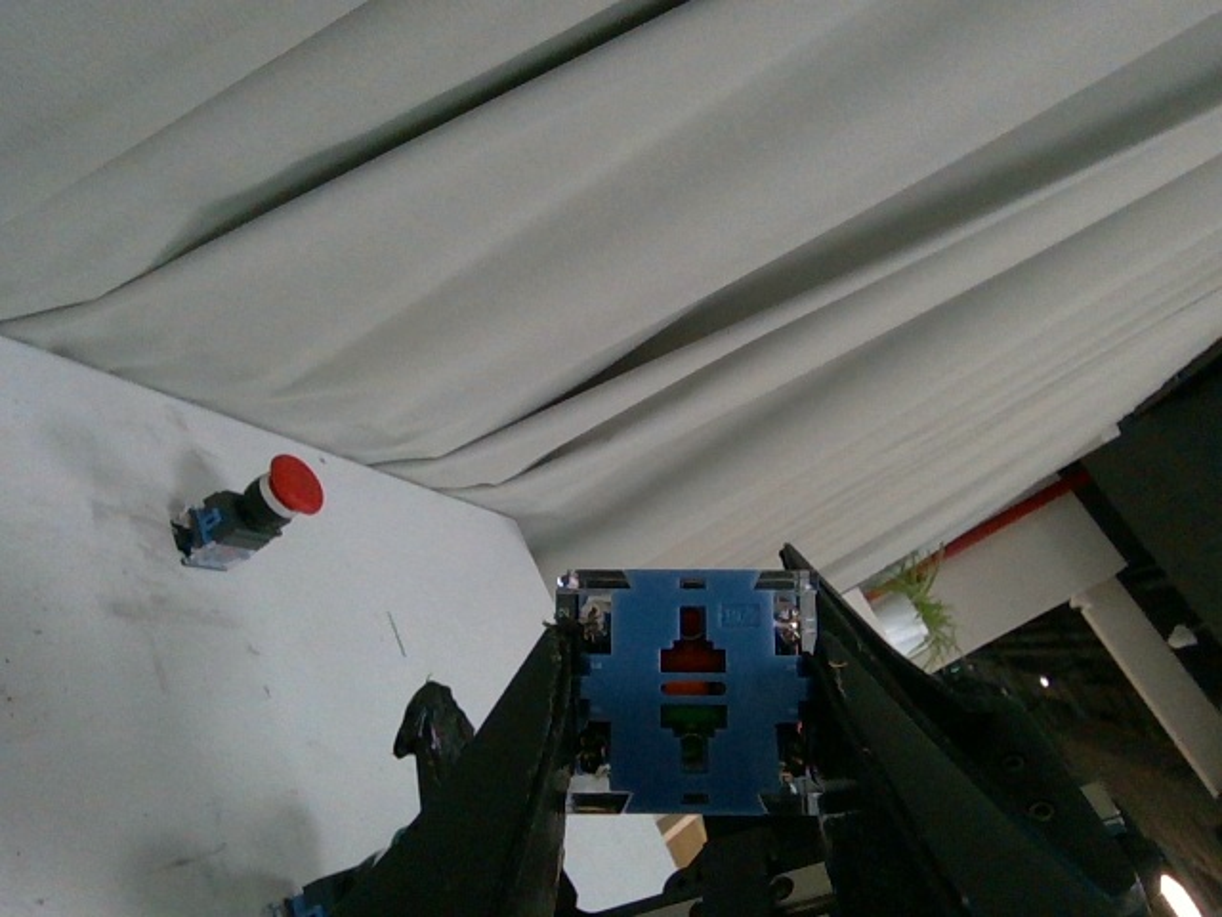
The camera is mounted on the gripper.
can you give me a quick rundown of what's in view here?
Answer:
a dark gripper is holding a blue and clear plastic part over a white table, with a red mushroom-style push button lying on the table to the left. a big pale curtain hangs behind it. off to the right there's a green plant in a pot and a darker part of the room.
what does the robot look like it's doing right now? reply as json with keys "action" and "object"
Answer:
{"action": "holding", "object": "blue and clear plastic electrical part"}
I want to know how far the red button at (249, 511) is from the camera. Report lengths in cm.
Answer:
approximately 41.4 centimeters
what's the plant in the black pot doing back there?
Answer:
the pot's white, not black
